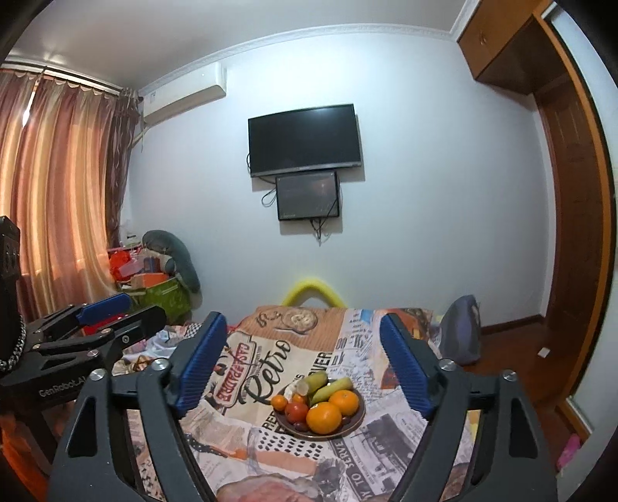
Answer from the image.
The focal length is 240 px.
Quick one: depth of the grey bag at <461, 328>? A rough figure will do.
48 inches
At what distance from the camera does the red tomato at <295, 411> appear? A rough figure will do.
15 inches
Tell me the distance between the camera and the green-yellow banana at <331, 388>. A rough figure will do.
18 inches
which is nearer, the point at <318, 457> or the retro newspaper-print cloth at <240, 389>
the point at <318, 457>
